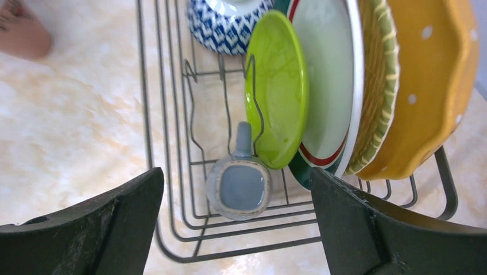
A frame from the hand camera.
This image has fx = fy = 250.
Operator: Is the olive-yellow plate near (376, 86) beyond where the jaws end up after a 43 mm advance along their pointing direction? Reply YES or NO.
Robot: YES
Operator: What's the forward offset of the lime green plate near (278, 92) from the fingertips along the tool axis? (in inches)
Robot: Still 3.7 in.
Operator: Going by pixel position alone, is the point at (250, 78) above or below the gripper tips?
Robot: In the photo, the point at (250, 78) is above the gripper tips.
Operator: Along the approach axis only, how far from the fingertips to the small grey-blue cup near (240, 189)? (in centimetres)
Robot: Close to 1.6 cm.
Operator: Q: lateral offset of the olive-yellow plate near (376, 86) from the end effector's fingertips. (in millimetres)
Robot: It comes to 97 mm to the right.
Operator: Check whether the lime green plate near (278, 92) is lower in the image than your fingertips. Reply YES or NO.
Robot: NO.
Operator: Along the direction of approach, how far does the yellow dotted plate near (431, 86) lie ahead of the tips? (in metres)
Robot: That'd be 0.052 m.
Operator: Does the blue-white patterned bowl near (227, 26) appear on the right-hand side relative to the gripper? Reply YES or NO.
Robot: NO
